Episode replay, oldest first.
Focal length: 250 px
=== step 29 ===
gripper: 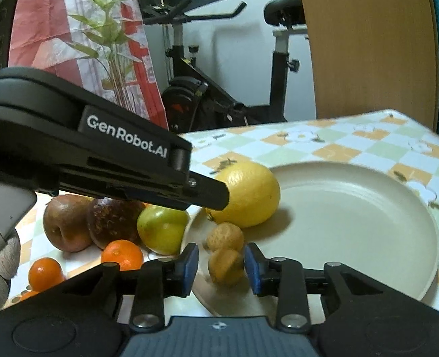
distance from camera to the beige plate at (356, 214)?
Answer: 199 millimeters
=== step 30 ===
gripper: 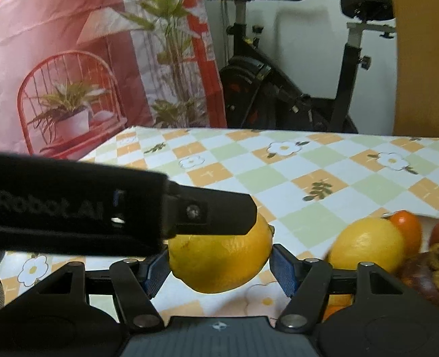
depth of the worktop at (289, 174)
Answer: 340 millimeters
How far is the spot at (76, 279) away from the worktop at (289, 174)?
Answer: 308 millimeters
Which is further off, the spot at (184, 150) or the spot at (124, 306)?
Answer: the spot at (184, 150)
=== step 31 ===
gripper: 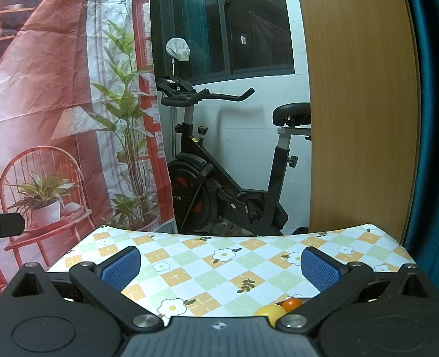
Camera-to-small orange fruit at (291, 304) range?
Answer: 367 millimeters
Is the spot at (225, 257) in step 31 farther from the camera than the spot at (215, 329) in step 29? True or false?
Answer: true
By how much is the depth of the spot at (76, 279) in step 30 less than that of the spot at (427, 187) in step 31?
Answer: 426 millimeters
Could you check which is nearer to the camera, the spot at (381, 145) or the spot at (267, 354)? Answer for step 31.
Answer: the spot at (267, 354)
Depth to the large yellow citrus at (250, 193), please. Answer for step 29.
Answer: 195 millimeters
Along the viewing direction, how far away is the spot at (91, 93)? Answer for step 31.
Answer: 1000 millimeters
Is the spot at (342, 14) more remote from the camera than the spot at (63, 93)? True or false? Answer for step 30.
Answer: true
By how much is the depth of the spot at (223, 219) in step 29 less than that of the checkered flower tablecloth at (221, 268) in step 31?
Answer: 347 millimeters
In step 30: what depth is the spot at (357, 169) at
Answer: 318 millimeters
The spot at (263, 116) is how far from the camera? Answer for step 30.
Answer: 1222 millimeters
